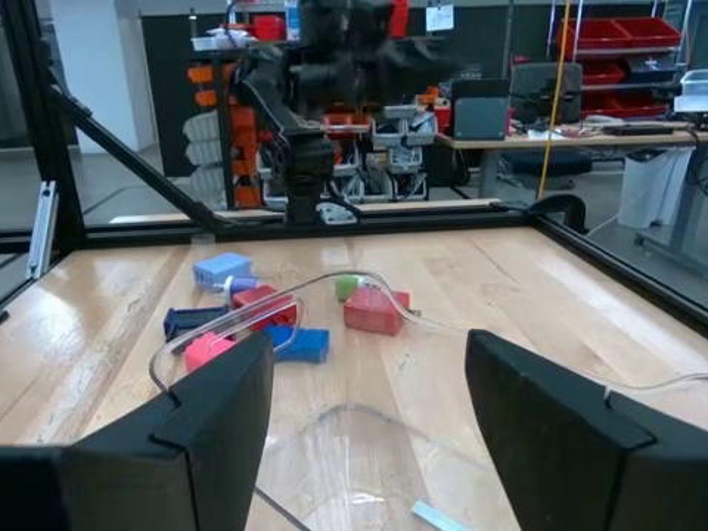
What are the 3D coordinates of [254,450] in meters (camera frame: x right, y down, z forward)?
(-0.018, 0.034, 0.087)

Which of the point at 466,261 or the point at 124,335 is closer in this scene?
the point at 124,335

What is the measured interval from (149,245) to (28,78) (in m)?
0.270

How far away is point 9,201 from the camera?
132.34 inches

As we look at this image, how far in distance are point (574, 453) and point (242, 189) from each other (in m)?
2.723

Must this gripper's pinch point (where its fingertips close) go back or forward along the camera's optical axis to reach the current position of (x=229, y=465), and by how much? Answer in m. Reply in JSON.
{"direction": "back", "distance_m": 0.037}

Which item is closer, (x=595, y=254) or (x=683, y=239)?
(x=595, y=254)

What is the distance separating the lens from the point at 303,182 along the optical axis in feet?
2.345

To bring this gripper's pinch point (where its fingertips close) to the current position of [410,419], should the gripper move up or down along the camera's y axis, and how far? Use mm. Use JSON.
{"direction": "down", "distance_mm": 92}

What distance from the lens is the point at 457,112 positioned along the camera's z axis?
2.250 metres

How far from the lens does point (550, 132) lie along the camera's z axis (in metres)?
2.312

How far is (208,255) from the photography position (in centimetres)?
66.3

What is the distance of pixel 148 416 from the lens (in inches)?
2.51

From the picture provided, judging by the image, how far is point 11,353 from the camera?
0.424 meters

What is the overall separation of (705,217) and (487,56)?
247.9 centimetres

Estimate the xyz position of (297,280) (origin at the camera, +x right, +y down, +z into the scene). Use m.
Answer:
(-0.070, 0.019, 0.580)

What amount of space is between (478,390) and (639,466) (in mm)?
43

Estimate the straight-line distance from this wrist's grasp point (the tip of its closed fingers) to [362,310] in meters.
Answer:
0.356

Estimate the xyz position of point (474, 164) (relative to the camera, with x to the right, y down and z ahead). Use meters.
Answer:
(0.952, -0.808, 3.881)

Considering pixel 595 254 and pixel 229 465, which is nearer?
pixel 229 465

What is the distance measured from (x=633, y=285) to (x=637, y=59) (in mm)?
4799

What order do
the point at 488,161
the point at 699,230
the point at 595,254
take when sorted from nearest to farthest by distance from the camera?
the point at 595,254, the point at 488,161, the point at 699,230

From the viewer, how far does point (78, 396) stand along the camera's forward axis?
1.204 feet

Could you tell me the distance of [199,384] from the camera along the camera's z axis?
0.075 m

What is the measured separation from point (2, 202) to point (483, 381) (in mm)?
4189

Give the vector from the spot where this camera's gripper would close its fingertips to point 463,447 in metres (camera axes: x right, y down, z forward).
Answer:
(0.070, 0.103, 0.213)

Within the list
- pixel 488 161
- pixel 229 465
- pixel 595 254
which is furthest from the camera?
pixel 488 161
